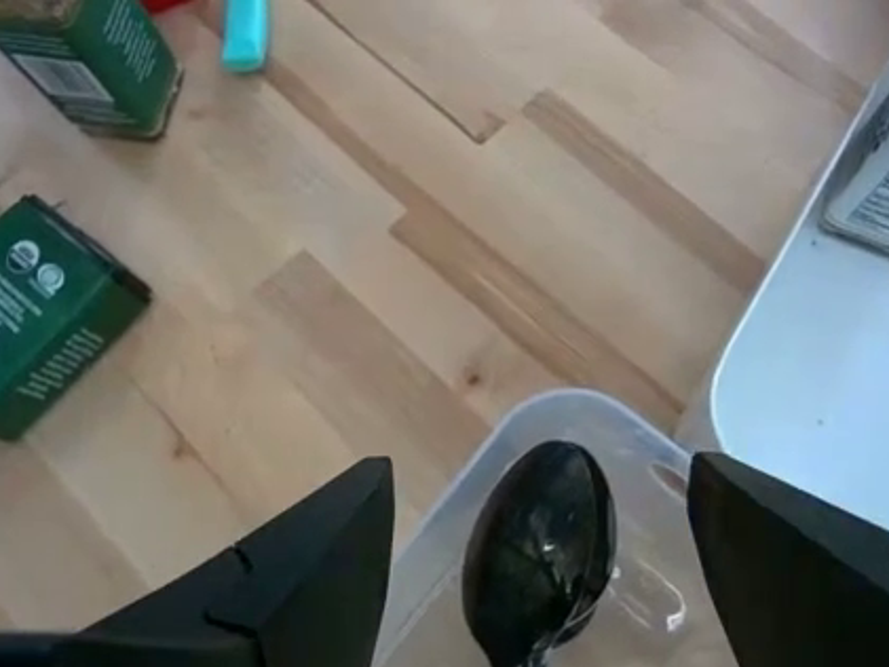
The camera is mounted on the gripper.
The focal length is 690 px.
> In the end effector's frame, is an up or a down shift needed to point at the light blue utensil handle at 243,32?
up
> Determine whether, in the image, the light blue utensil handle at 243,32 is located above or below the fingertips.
above
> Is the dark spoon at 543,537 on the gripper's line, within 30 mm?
nope
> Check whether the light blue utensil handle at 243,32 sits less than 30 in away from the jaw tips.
yep
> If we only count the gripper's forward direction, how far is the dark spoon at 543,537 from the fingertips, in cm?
7.6 cm
